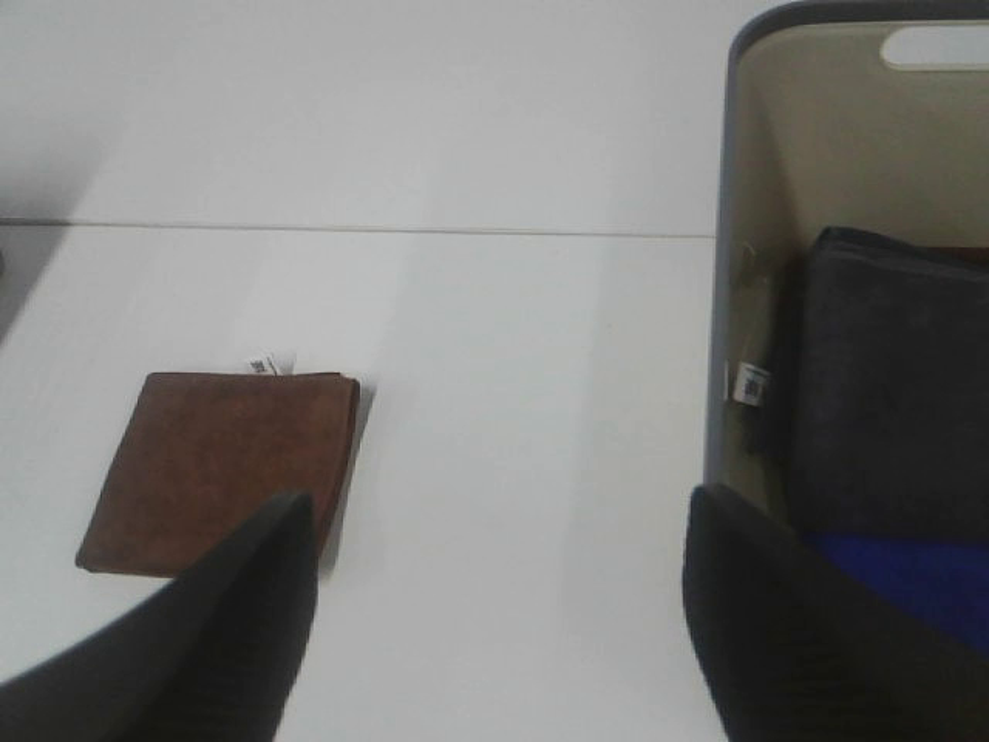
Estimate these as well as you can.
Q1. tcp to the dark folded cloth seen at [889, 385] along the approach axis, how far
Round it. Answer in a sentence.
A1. The axial distance from the jaws to the dark folded cloth seen at [889, 385] is 31 cm.

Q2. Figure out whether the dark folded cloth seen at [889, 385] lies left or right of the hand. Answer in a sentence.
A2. Horizontally, the dark folded cloth seen at [889, 385] is offset from the gripper to the right.

